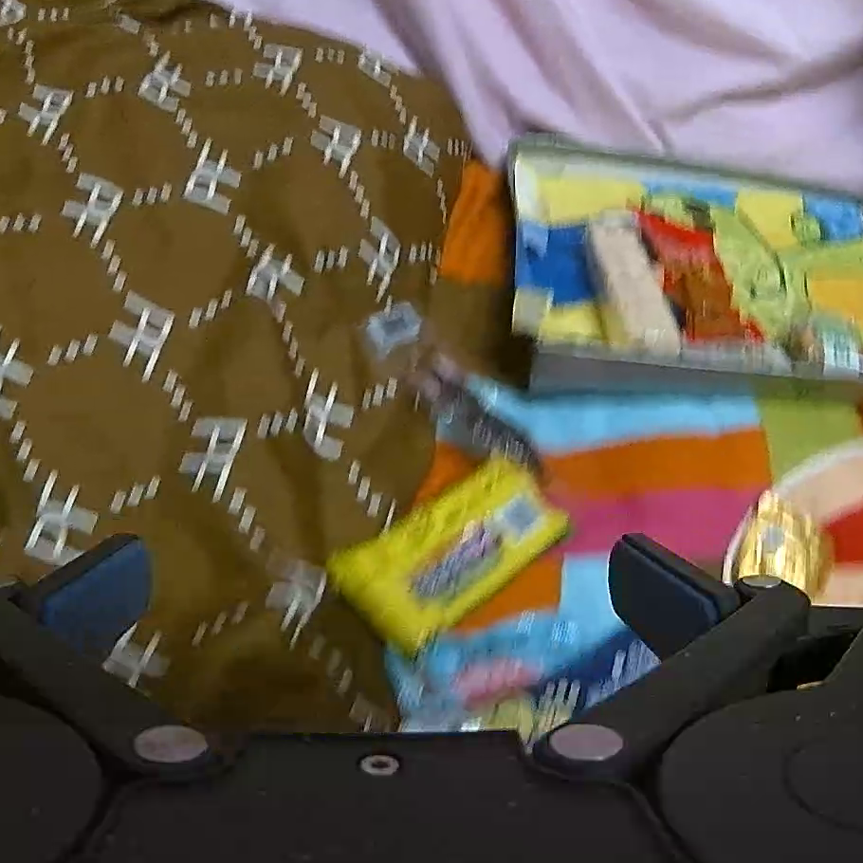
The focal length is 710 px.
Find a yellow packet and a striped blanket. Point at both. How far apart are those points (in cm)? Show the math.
Yellow packet: pixel (449, 556), depth ≈ 30.3 cm
Striped blanket: pixel (646, 447), depth ≈ 36.8 cm
Gap across the image ≈ 12.2 cm
Depth gap = 36.8 − 30.3 = 6.5 cm
Distance = √(gap across the image² + depth gap²) = √(12.2² + 6.5²) = 13.8 cm
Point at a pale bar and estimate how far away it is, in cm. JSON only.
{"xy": [633, 288], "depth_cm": 40.3}
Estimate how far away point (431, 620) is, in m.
0.283
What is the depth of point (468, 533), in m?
0.312
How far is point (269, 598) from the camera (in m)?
0.256
